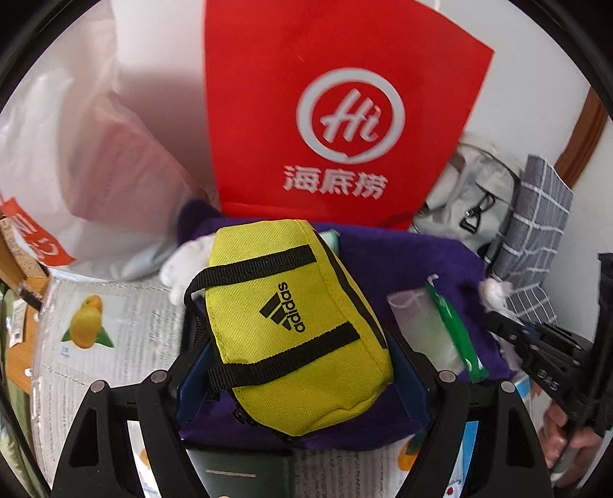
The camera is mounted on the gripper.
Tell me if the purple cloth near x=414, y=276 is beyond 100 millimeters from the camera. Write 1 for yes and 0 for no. 1
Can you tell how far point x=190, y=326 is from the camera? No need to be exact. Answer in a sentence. Point x=190, y=326 is at a depth of 177 millimeters.
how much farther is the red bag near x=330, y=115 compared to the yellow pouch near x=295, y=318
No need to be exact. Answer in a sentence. Relative to the camera, the red bag near x=330, y=115 is deeper than the yellow pouch near x=295, y=318 by 50 millimeters.
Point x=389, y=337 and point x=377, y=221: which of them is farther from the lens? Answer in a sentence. Depth comparison of point x=389, y=337 and point x=377, y=221: the farther is point x=377, y=221.
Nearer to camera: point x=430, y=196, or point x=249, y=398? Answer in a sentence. Of the two, point x=430, y=196 and point x=249, y=398, the one nearest the camera is point x=249, y=398.
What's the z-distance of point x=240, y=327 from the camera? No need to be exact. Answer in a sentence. Along the camera's viewing axis, point x=240, y=327 is 97 millimeters out.
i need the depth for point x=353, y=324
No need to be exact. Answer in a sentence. From the lens, point x=353, y=324 is about 102 millimeters away.
